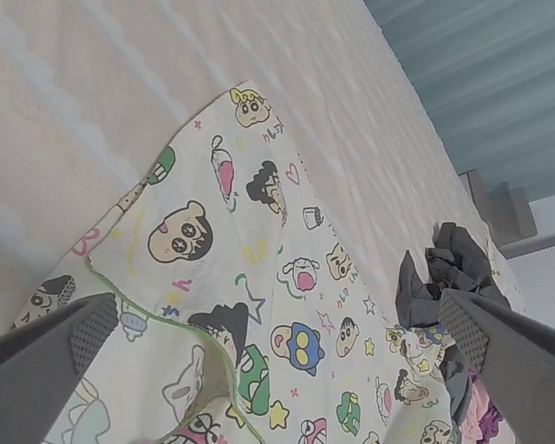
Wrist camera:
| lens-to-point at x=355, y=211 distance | 47.0 centimetres |
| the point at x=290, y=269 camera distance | 32.7 centimetres |
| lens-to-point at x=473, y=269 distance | 65.5 centimetres |
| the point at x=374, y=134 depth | 61.8 centimetres |
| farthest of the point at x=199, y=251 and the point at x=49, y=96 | the point at x=199, y=251 |
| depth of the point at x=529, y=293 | 152.1 centimetres |
